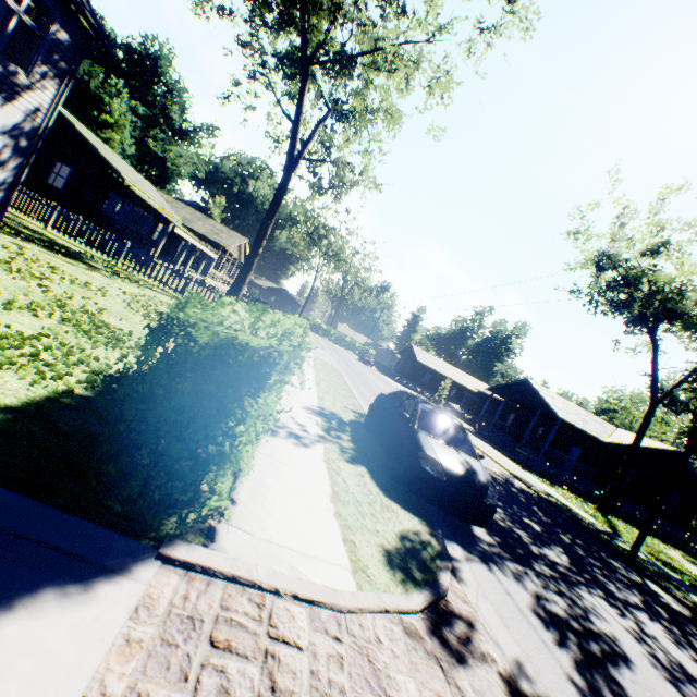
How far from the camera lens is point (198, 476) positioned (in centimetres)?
305

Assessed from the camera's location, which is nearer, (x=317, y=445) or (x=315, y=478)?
(x=315, y=478)

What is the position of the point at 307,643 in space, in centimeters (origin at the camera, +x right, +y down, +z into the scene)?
(-28, 204, 242)

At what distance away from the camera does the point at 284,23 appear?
16.8 m

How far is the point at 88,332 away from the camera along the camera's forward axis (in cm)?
604

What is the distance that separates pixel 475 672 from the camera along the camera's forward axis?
9.71 ft

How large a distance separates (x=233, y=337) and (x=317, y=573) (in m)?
2.22

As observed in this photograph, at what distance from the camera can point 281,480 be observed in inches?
171

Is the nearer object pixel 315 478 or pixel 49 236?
pixel 315 478

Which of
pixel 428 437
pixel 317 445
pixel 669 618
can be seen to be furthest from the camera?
pixel 669 618

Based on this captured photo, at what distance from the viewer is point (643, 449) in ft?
92.5

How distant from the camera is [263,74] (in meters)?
19.6

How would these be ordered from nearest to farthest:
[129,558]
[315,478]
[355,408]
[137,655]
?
[137,655], [129,558], [315,478], [355,408]

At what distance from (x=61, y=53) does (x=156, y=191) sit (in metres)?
27.1

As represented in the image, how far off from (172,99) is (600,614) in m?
80.1

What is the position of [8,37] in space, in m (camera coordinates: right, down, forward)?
(-8.79, -8.03, 9.00)

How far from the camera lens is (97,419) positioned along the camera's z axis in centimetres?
275

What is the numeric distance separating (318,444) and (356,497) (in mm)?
1580

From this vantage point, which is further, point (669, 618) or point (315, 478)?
point (669, 618)

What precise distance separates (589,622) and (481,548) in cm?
166

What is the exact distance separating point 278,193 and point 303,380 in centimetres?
1786

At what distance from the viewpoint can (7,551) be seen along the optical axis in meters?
2.03

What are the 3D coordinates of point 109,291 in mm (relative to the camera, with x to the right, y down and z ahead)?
(-7245, -1733, 10562)
